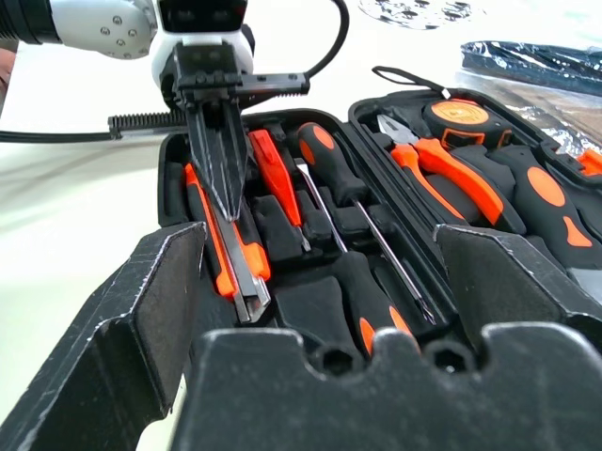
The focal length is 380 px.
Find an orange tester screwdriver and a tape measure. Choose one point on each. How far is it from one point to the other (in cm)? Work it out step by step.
Orange tester screwdriver: at (272, 173), depth ≈ 25.5 cm
Tape measure: at (458, 113), depth ≈ 31.2 cm
Difference across the image ≈ 16.2 cm
Depth difference = 31.2 - 25.5 = 5.7 cm
Distance = √(difference across the image² + depth difference²) = √(16.2² + 5.7²) = 17.2 cm
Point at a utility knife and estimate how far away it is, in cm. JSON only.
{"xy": [236, 268], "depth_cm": 19.9}
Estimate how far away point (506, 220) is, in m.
0.233
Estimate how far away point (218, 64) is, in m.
0.207
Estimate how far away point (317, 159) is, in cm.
27.2
